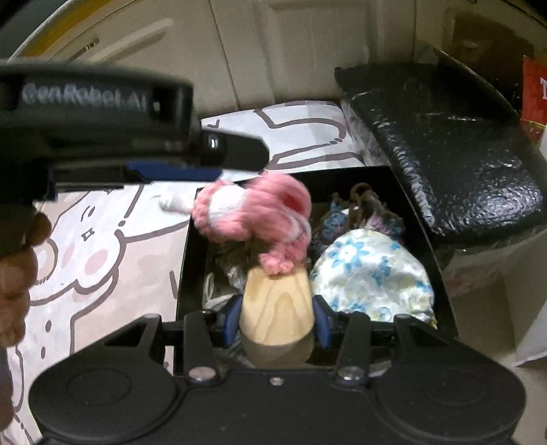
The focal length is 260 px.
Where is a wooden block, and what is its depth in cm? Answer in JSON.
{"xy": [276, 309], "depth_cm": 12.3}
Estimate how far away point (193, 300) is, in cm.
20.1
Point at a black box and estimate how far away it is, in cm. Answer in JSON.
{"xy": [321, 182], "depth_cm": 24.8}
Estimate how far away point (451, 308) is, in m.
0.143
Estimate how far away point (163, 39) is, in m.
0.307
